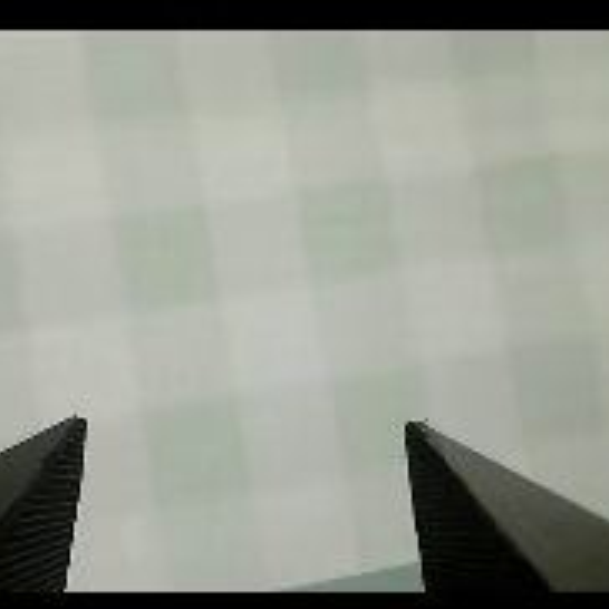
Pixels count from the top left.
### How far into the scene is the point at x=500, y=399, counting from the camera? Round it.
34 centimetres

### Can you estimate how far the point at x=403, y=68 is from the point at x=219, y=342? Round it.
14 centimetres

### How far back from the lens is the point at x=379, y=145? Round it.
34 centimetres

